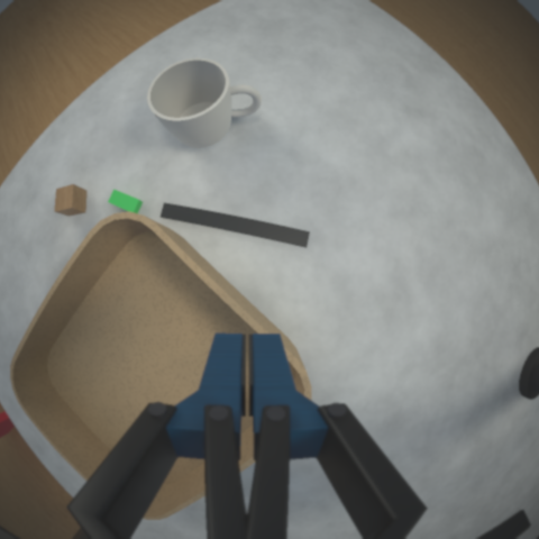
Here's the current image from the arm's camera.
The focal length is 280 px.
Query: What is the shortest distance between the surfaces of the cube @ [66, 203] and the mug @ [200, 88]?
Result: 5.3 inches
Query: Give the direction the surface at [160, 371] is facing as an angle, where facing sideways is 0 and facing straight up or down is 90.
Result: 90°
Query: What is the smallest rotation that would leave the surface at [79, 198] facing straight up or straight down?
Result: 90°
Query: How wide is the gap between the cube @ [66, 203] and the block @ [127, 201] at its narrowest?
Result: 1.7 inches
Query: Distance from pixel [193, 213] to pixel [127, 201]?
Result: 3.3 inches
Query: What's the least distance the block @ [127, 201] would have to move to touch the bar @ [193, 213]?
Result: 1.1 inches
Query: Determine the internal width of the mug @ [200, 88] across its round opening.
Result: 3.1 inches
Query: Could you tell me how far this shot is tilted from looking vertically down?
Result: 2°
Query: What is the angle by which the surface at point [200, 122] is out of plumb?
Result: 1°
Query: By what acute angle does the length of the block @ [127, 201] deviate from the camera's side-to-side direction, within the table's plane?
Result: 24°
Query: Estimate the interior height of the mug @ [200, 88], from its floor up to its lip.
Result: 2.9 inches
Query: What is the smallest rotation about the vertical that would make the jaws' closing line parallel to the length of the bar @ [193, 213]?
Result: 12°
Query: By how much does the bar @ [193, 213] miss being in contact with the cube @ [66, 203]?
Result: 4.5 inches
